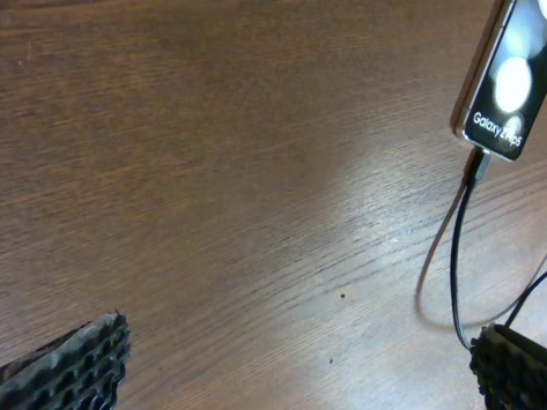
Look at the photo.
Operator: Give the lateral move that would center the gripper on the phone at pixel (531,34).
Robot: Right: 14.2 centimetres
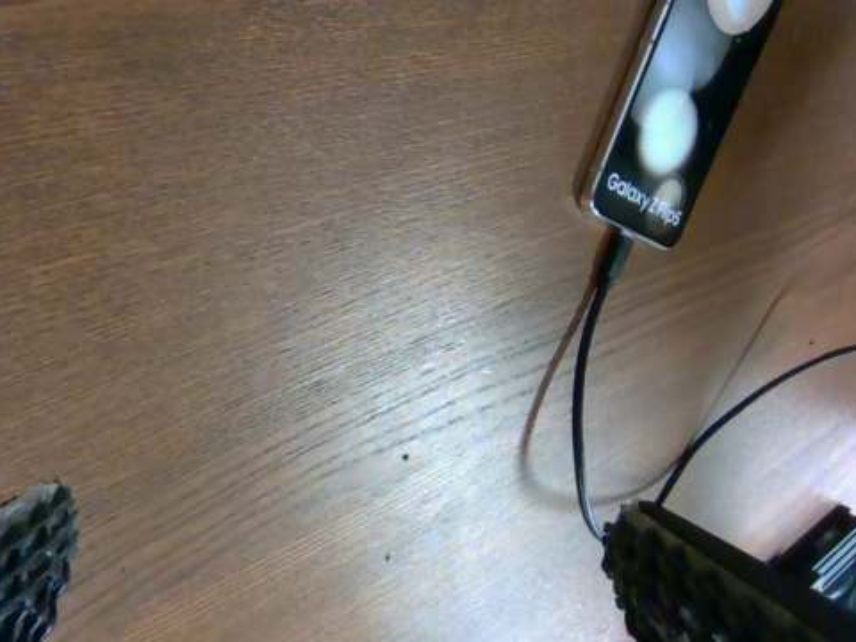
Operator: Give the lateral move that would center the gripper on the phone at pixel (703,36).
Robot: Right: 14.4 centimetres
